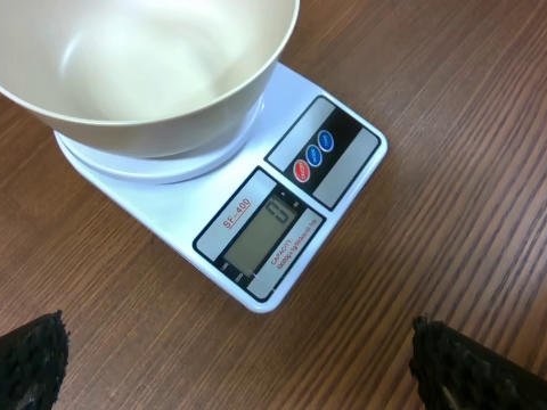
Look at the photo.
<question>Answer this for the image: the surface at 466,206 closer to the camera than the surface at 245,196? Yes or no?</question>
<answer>No</answer>
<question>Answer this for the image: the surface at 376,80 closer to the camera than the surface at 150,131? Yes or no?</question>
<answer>No</answer>
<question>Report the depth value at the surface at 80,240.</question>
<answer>23.3 cm from the camera.</answer>
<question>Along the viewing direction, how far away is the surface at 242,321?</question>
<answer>The camera is 22.6 cm from the surface at 242,321.</answer>
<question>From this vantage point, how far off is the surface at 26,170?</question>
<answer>24.6 cm.</answer>
